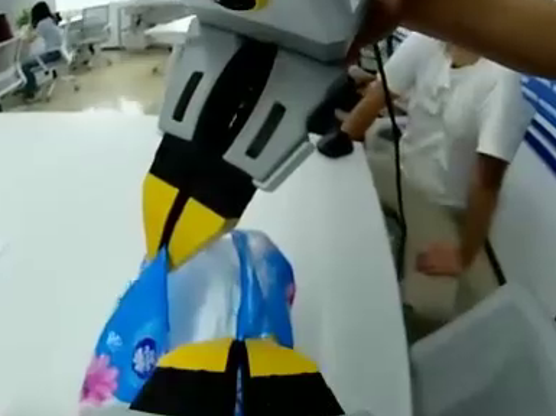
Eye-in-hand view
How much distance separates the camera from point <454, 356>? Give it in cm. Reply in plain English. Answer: The camera is 26.5 cm from point <454, 356>.
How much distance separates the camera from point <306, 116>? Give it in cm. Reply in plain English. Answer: The camera is 12.7 cm from point <306, 116>.
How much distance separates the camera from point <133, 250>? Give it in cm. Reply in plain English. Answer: The camera is 37.1 cm from point <133, 250>.
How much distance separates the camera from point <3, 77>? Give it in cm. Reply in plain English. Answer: The camera is 158.1 cm from point <3, 77>.
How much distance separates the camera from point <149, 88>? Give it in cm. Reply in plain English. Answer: The camera is 276.9 cm from point <149, 88>.
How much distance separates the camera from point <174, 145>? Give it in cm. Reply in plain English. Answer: The camera is 13.9 cm from point <174, 145>.
